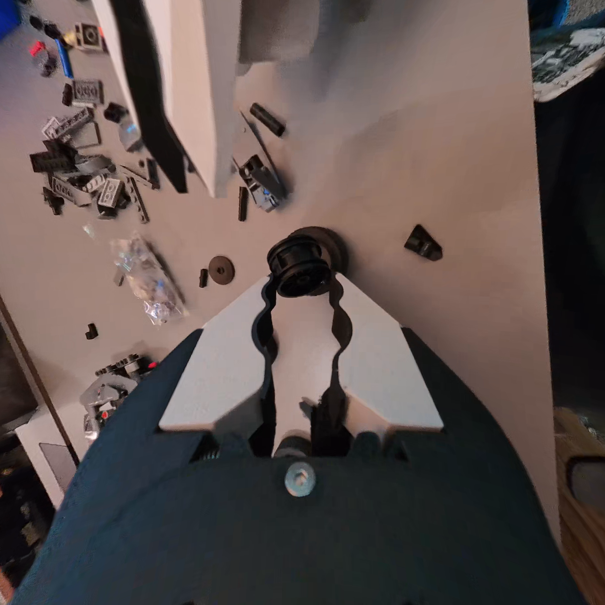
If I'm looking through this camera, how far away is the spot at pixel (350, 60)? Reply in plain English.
I'd say 0.142 metres.
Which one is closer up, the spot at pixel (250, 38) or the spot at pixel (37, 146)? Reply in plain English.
It's the spot at pixel (250, 38).
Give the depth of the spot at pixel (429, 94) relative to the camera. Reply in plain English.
Approximately 0.134 metres.
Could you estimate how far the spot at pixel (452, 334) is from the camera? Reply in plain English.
The camera is 0.161 metres from the spot at pixel (452, 334).
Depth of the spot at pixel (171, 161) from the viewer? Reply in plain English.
Roughly 0.106 metres.
